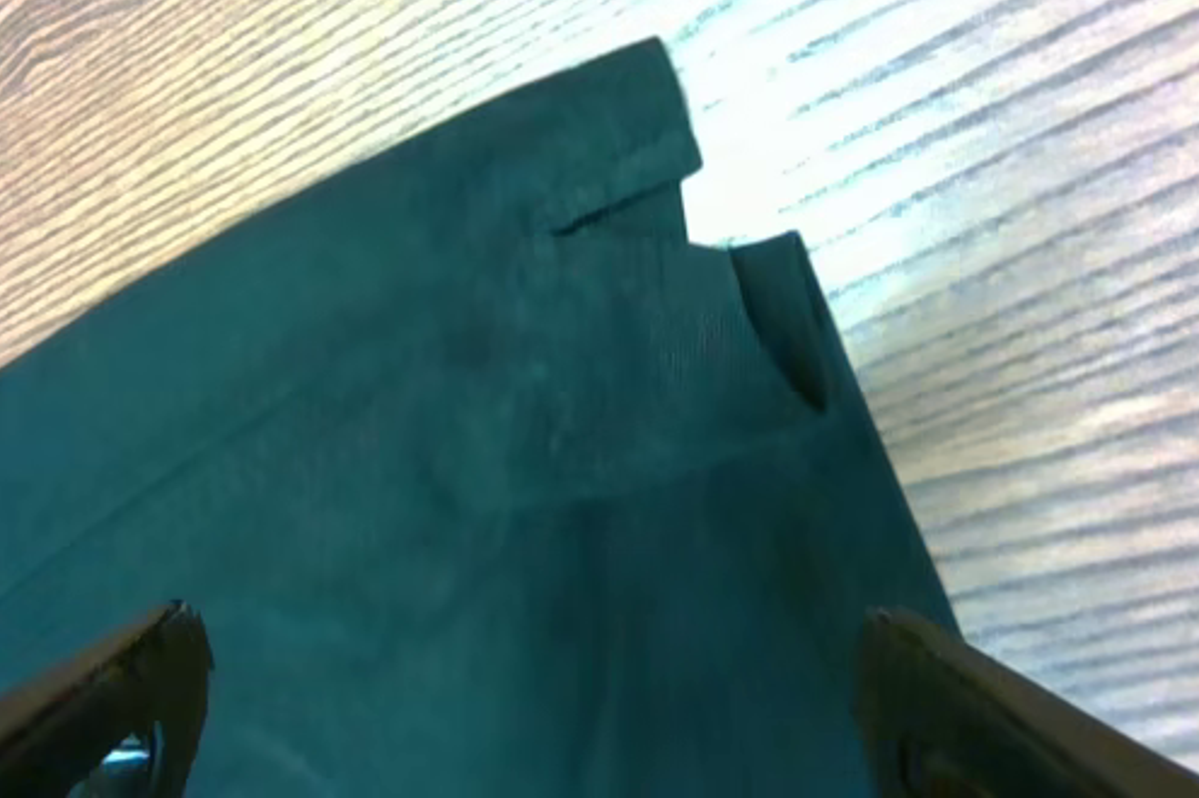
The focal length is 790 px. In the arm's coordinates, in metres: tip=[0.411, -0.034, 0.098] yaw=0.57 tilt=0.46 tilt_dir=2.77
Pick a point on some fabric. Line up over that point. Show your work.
Fabric: at (455, 431)
Where the gripper would land: (647, 475)
Gap right in the picture ≈ -0.051 m
Gap up in the picture ≈ 0.008 m
Picture right, in the arm's axes = (cos(yaw), sin(yaw)) = (cos(0.57), sin(0.57)) = (0.842, 0.540)
Picture up, in the arm's axes = (-sin(yaw), cos(yaw)) = (-0.540, 0.842)
Move = gap right × picture right + gap up × picture up = -0.051 × (0.842, 0.540) + 0.008 × (-0.540, 0.842) = (-0.047, -0.021) m
New position = tip + move = (0.411, -0.034) + (-0.047, -0.021) = (0.364, -0.055) m
Distance to move = √((-0.047)² + (-0.021)²) = 0.051 m
Lined up already (within 0.02 m)? 0.051 ≥ 0.02, so no
